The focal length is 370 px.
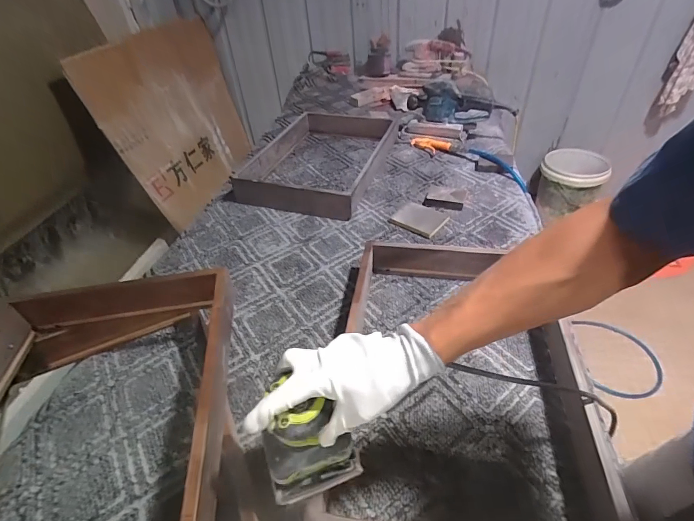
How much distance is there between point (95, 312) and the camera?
24.26 inches

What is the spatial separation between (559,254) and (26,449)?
781 millimetres

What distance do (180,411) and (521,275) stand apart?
551mm

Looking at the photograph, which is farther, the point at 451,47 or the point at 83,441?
the point at 451,47

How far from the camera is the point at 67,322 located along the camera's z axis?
2.057ft

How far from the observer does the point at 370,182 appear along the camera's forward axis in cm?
110.1

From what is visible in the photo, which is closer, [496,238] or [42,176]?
[496,238]

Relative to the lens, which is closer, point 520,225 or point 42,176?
point 520,225

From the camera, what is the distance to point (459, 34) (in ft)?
5.758

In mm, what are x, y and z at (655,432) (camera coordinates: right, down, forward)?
(1105, 615, 1321)

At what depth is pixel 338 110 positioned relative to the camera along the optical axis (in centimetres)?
164.0

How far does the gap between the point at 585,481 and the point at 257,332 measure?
648 mm

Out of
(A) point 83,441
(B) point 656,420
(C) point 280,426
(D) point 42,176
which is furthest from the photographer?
(D) point 42,176

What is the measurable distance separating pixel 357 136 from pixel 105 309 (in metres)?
1.030

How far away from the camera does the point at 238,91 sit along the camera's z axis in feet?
8.061

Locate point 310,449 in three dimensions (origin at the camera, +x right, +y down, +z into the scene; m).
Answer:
(-0.039, 0.204, 0.397)

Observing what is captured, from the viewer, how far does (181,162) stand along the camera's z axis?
1838 mm

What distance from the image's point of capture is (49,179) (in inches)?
64.13

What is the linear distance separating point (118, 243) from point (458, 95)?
179.6 cm

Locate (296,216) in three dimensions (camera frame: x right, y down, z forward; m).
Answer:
(-0.138, -0.119, 1.010)

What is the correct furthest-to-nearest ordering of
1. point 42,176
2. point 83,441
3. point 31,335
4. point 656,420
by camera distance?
point 42,176, point 656,420, point 31,335, point 83,441

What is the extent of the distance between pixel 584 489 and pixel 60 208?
2.120 m

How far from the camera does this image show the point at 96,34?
4.981 feet
